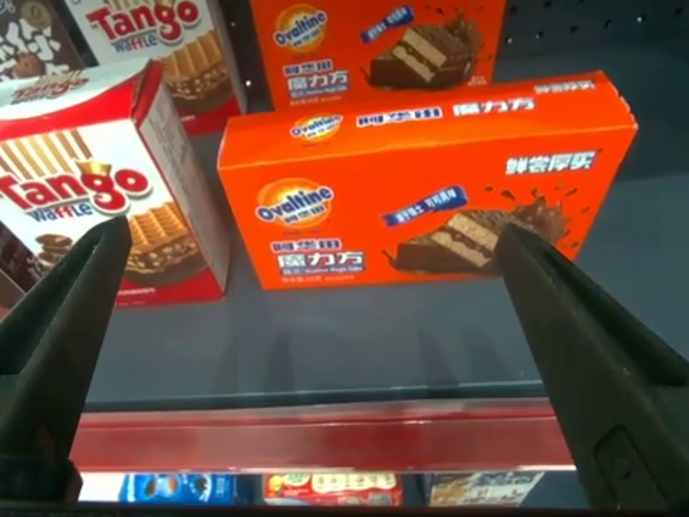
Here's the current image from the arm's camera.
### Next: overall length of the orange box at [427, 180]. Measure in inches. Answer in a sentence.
The real-world length of the orange box at [427, 180] comes to approximately 6.7 in.

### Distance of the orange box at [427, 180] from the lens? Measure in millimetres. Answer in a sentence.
From where the picture was taken, the orange box at [427, 180] is about 208 mm away.

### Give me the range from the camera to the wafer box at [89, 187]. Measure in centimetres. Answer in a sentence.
The wafer box at [89, 187] lies at roughly 21.5 cm from the camera.

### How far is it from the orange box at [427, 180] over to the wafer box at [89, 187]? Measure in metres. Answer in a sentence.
A string stretched from the orange box at [427, 180] to the wafer box at [89, 187] would measure 0.153 m.

